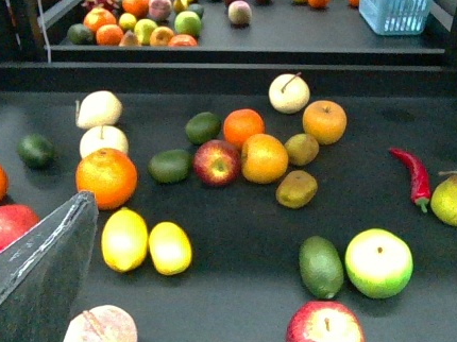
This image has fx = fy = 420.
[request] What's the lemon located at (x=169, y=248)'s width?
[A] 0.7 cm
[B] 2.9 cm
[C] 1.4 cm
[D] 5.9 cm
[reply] D
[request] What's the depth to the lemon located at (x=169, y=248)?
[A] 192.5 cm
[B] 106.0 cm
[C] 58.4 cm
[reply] C
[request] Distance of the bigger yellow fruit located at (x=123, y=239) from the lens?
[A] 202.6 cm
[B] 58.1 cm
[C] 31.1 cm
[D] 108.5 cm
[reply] B
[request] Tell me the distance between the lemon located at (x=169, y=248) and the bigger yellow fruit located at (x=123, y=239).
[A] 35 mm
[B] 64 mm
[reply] B
